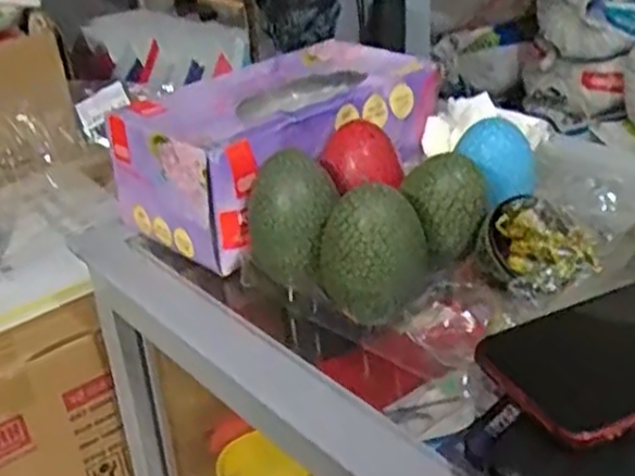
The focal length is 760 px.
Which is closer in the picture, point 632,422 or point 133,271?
point 632,422

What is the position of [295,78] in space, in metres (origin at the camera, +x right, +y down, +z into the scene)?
(-0.018, -0.129, 0.617)

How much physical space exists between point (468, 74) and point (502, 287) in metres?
1.865

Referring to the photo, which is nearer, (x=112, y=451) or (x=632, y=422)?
(x=632, y=422)

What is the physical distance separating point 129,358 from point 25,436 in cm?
11.9

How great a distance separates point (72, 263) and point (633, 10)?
1587 mm

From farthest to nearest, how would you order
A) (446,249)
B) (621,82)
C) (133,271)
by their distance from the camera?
(621,82) → (133,271) → (446,249)

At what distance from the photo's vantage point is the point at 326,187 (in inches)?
17.71

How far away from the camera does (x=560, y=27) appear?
194.0 cm

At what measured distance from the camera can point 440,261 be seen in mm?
464

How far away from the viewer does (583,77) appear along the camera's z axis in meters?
2.056

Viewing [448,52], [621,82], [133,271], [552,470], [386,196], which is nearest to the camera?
[552,470]

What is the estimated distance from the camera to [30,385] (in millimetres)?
624

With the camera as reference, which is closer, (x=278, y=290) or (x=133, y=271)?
(x=278, y=290)

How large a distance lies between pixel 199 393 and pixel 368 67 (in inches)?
13.26

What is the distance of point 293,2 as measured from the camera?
26.07 inches

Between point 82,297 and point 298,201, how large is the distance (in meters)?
0.315

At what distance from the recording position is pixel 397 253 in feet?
1.363

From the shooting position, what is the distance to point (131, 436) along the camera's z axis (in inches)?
27.37

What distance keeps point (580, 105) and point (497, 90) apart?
23.5 cm

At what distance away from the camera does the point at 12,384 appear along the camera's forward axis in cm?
61.3

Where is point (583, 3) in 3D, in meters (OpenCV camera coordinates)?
(0.655, -0.577, 1.878)

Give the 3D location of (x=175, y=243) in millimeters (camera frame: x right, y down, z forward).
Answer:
(-99, 4, 532)
